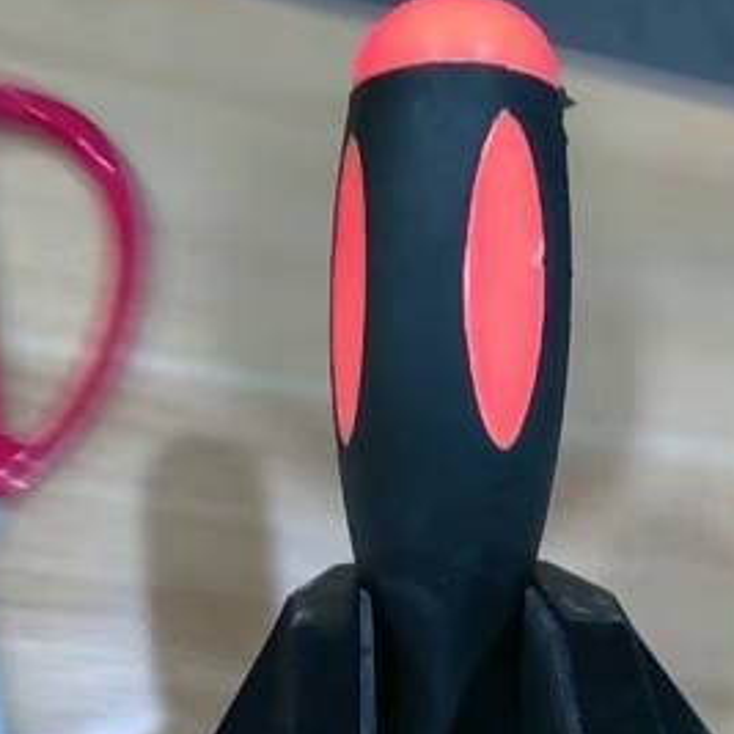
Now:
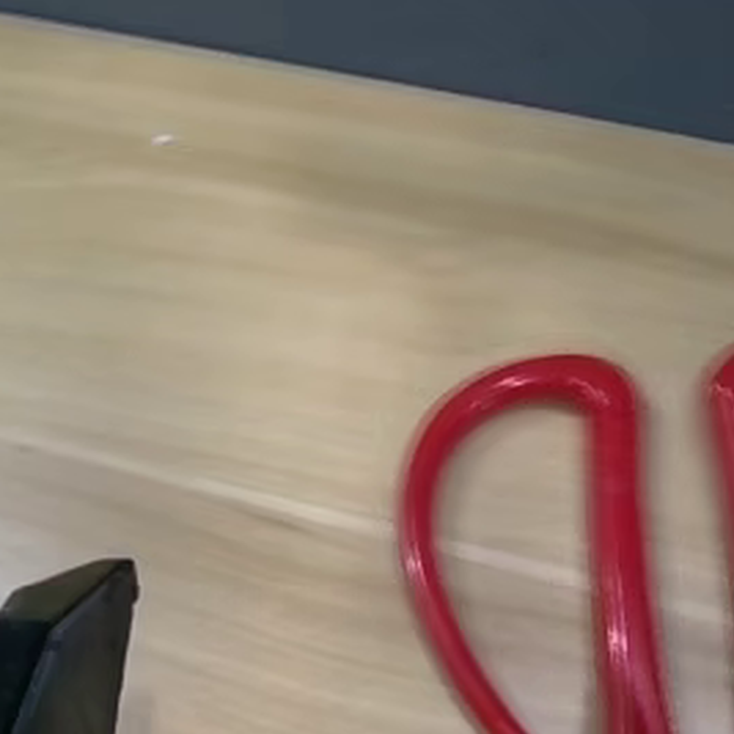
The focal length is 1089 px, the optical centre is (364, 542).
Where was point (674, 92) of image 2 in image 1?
out of view
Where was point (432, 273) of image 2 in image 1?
out of view
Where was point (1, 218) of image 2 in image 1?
out of view
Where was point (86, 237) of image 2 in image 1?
out of view
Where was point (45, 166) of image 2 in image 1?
out of view
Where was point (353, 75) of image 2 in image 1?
out of view
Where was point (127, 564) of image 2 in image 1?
out of view
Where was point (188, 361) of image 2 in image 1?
out of view
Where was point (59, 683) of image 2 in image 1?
on the gripper
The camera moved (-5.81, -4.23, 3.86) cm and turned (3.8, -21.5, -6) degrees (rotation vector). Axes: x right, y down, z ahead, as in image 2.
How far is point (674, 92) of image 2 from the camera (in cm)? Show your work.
Match in image 1: out of view, so can't triangulate
Estimated depth ≈ 20.4 cm
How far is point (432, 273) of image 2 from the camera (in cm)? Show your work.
Match in image 1: out of view, so can't triangulate
Estimated depth ≈ 21.0 cm
